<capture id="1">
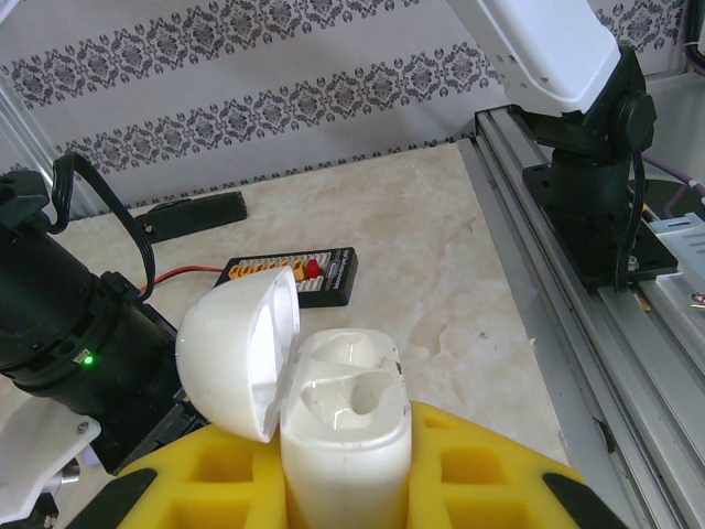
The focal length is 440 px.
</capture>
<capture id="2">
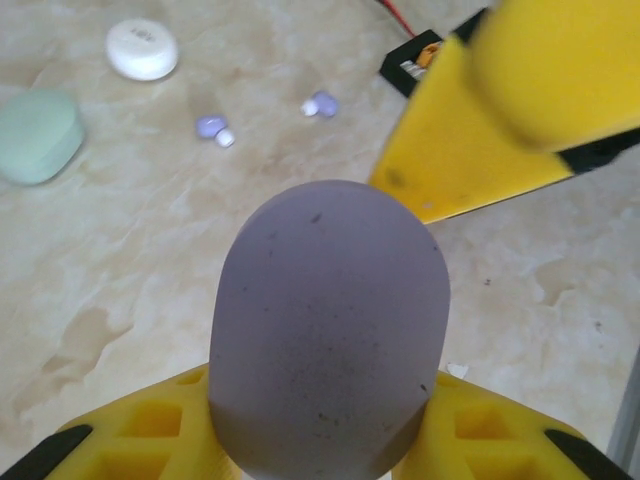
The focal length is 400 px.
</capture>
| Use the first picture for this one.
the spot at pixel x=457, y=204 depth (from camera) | 48.4 cm. |
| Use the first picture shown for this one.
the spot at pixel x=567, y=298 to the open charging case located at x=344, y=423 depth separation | 28.0 cm. |
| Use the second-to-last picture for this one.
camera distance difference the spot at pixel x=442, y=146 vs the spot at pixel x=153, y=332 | 37.8 cm. |
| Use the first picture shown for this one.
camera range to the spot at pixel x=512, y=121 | 61.4 cm. |
